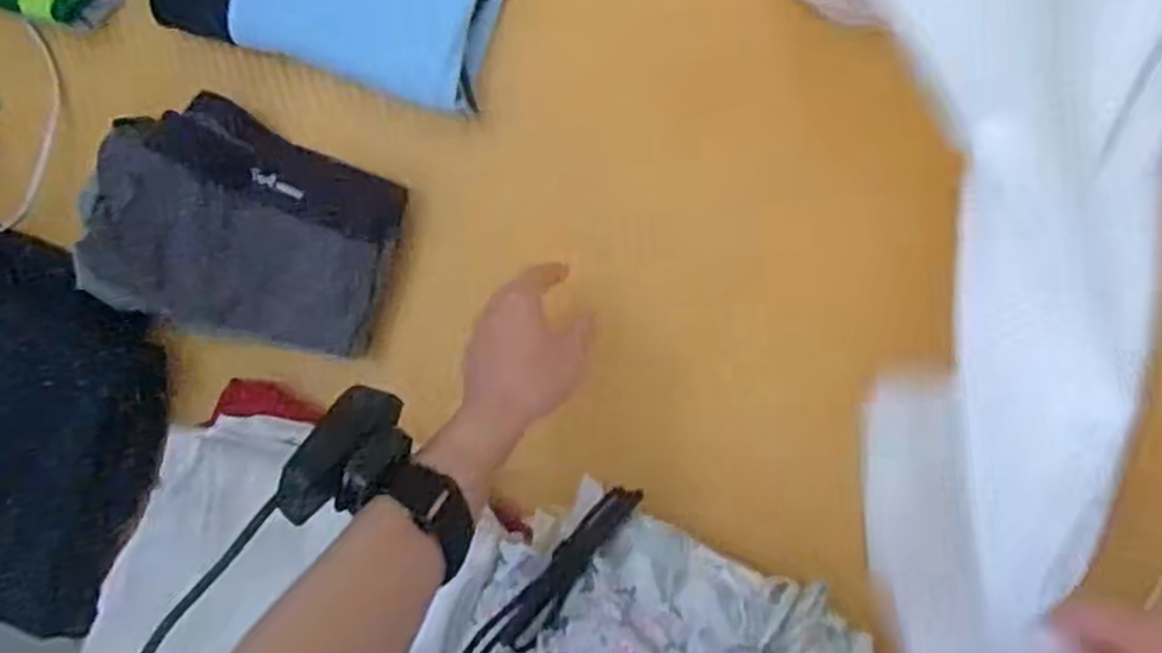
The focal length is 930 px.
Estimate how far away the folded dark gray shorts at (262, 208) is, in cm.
68.7
